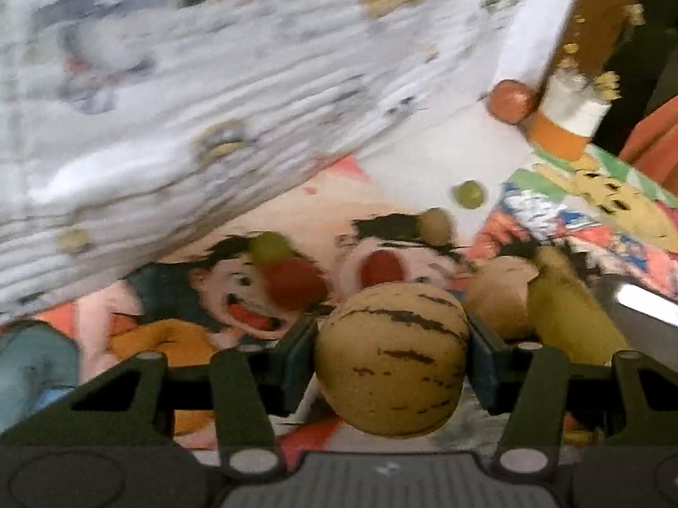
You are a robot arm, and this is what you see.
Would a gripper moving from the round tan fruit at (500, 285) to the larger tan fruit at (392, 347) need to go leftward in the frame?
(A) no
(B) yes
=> (B) yes
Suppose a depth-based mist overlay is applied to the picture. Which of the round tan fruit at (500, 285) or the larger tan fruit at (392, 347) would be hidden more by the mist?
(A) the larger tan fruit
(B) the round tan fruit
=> (B) the round tan fruit
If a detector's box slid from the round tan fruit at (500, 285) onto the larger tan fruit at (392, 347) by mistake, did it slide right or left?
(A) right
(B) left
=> (B) left
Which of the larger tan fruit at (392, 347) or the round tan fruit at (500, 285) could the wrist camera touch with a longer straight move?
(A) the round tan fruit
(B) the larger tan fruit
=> (A) the round tan fruit
